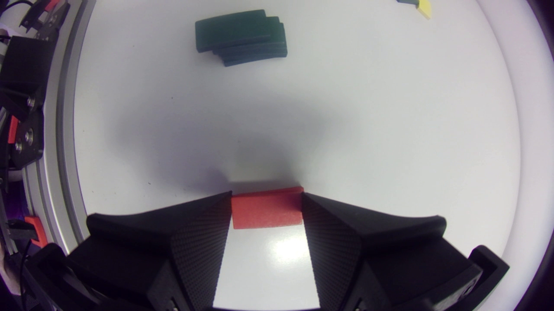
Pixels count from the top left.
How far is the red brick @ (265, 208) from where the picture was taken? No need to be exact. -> Approx. 14 cm
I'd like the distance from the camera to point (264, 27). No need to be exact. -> Approx. 10 cm
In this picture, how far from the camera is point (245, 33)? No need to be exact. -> Approx. 10 cm
